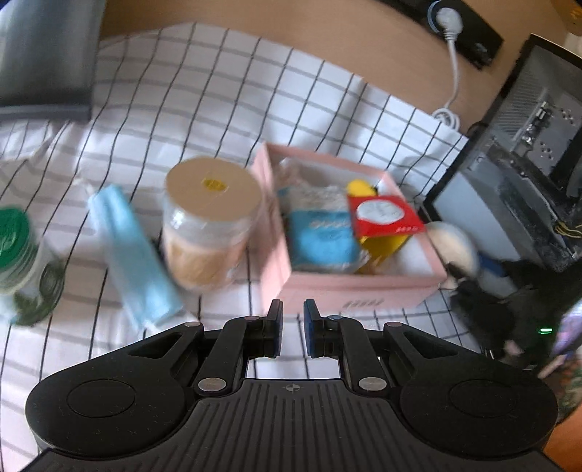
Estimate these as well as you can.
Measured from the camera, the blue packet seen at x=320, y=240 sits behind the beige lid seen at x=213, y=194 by 5.7cm.
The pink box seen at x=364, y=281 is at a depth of 22.9cm.
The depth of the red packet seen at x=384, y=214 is 25.1cm.
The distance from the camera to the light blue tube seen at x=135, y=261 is 21.3cm.
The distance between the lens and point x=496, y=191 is 32.8cm.
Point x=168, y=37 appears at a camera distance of 25.7cm.
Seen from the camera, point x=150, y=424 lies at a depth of 4.2cm.
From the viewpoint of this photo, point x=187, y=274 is 20.5cm away.
